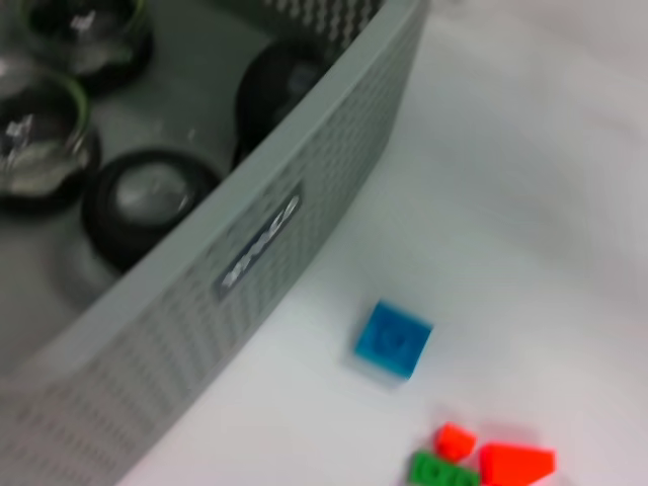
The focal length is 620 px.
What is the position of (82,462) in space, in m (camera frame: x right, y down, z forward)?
(-0.083, 0.076, 0.221)

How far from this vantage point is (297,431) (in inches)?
11.94

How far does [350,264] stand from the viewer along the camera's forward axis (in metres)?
0.35

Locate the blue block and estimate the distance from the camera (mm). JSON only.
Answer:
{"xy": [394, 339], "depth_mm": 320}

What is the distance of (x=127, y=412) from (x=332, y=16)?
263 millimetres

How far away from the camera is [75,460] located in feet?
0.70

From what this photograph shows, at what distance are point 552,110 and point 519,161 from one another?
52 millimetres

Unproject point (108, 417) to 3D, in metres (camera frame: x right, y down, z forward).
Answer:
(-0.072, 0.059, 0.214)

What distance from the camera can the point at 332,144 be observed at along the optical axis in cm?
25.1

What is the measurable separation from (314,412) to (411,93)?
0.734 ft

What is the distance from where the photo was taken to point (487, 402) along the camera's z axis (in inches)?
12.48

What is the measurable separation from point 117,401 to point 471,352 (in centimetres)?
19.1

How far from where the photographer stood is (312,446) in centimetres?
30.1

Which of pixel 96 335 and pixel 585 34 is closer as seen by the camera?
pixel 96 335

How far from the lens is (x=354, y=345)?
0.33 m

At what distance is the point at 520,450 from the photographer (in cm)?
29.5

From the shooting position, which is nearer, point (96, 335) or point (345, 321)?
point (96, 335)
